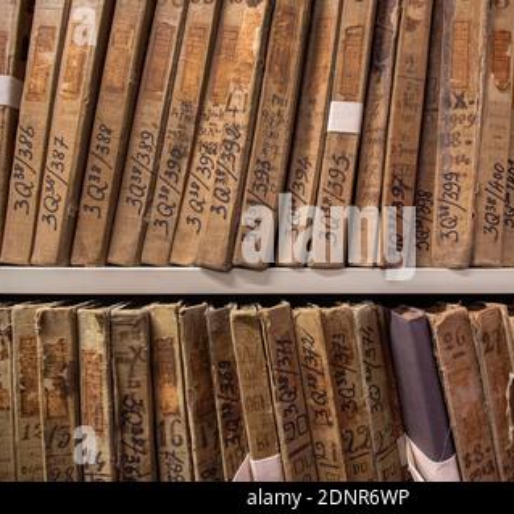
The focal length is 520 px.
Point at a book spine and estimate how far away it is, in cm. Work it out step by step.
Location: (60, 392)
Edges: (57, 308), (63, 480)
Size in the image = √((63 − 57)² + (480 − 308)²) = 172 px
Real size ≈ 24.7 cm
Depth = focal length × real size ÷ size in the image = 520 × 24.7 ÷ 172 = 74.7 cm
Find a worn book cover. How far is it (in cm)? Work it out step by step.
Location: (28, 395)
Edges: (24, 305), (31, 480)
Size in the image = √((31 − 24)² + (480 − 305)²) = 175 px
Real size ≈ 25.3 cm
Depth = focal length × real size ÷ size in the image = 520 × 25.3 ÷ 175 = 75.2 cm
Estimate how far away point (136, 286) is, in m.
0.76
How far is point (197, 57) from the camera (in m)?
0.76
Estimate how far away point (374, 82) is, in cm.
77.7
